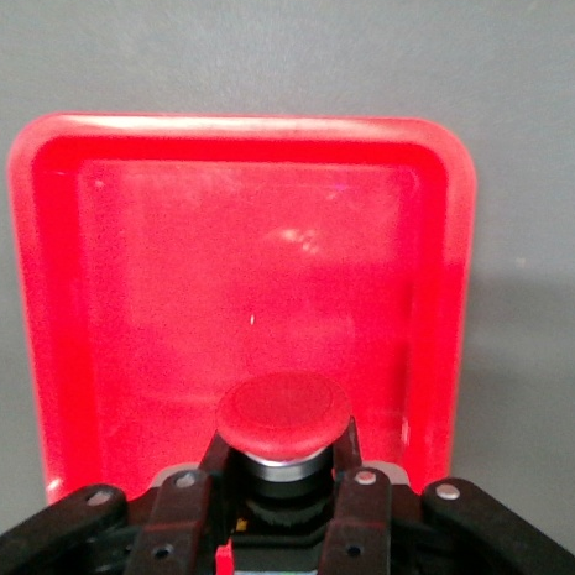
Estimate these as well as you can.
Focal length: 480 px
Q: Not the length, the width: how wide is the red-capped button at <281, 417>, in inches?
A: 1.5in
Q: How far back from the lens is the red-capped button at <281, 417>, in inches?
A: 5.4in
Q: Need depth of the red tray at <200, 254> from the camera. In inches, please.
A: 12.2in
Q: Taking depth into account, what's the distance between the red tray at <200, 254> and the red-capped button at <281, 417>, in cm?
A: 19.3cm
